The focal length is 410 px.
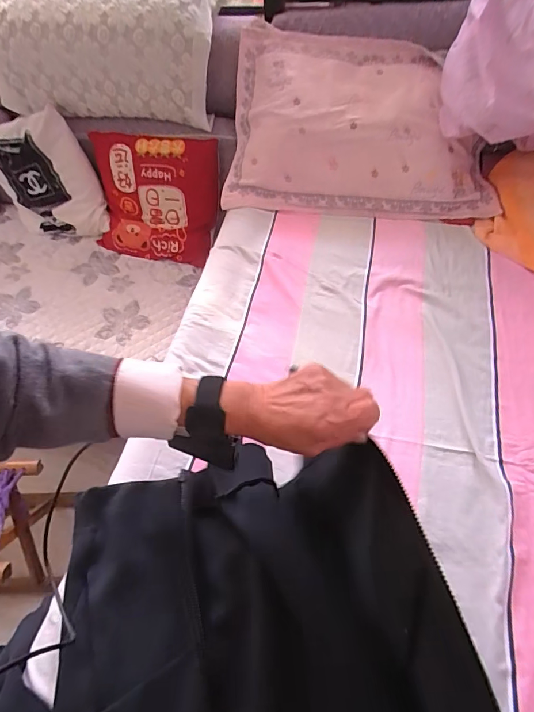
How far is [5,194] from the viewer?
4.473 feet

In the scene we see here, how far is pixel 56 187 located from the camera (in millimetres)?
1248

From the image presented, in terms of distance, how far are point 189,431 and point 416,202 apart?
800mm

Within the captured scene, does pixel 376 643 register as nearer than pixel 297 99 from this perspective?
Yes

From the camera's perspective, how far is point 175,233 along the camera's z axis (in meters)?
1.17

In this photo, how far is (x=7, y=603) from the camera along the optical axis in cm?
108.2

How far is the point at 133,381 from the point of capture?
0.35 meters

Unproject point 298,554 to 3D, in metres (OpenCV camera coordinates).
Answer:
(0.039, 0.249, 0.509)

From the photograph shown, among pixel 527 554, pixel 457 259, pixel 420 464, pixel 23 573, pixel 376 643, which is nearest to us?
pixel 376 643

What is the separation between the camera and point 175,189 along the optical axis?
43.85 inches

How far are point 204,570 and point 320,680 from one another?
0.608ft

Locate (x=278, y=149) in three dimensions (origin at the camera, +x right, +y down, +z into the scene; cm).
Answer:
(2.7, -47.8, 93.9)

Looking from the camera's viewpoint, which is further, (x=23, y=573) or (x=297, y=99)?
(x=23, y=573)

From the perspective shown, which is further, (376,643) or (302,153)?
(302,153)

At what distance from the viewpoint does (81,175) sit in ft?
3.92

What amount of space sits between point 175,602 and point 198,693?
3.93 inches

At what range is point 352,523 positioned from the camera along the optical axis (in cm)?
50.1

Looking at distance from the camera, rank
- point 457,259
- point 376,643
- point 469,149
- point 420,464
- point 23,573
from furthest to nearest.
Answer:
point 23,573 → point 469,149 → point 457,259 → point 420,464 → point 376,643

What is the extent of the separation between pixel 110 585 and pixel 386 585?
0.36m

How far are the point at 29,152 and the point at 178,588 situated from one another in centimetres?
127.2

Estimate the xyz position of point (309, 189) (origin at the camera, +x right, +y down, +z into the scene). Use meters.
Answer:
(0.101, -0.394, 0.960)

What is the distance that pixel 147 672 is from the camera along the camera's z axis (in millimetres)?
489

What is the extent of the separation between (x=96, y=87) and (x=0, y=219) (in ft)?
2.11
